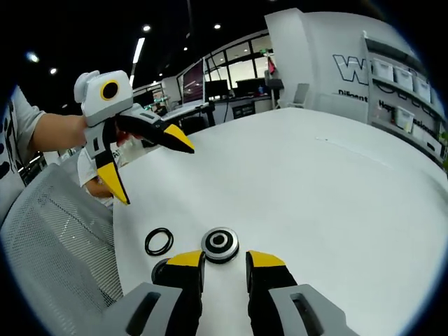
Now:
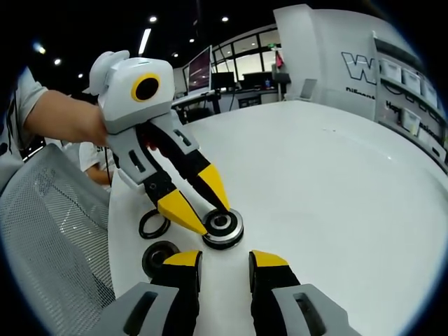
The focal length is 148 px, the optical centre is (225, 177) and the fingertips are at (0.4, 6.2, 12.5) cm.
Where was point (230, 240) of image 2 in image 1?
[227, 256]
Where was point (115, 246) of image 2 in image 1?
[124, 262]
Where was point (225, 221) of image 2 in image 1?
[222, 240]
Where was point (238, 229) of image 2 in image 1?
[234, 245]
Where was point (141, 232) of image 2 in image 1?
[147, 250]
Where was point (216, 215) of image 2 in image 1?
[214, 234]
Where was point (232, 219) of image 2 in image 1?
[228, 237]
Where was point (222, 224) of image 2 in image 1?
[220, 242]
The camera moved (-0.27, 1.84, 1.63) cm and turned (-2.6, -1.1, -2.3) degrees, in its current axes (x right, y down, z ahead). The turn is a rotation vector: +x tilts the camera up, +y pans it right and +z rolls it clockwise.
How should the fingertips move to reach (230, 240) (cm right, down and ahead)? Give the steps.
Same point in image 1: (227, 256)
Lens distortion: small
Corrected for the turn = (227, 256) rotated by (2.6, 1.1, 2.3) degrees = (227, 248)
Parallax in y = 248 - 240 = 8 px, too small to triangulate
Estimated depth: about 12.5 cm
Right of the camera: about 0.4 cm
Down from the camera: about 5.6 cm
From the fingertips = (right, down, depth) - fingertips = (0.4, 5.6, 12.5) - (0.4, 6.2, 12.5) = (0.0, -0.6, 0.0) cm
Between the fingers? yes
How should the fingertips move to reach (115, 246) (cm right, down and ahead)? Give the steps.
Same point in image 1: (124, 262)
Lens distortion: too large to triangulate
Estimated depth: about 14.0 cm
Right of the camera: about -14.4 cm
Down from the camera: about 9.0 cm
From the fingertips = (right, down, depth) - fingertips = (-14.4, 9.0, 14.0) - (0.4, 6.2, 12.5) = (-14.8, 2.8, 1.5) cm
Between the fingers? no
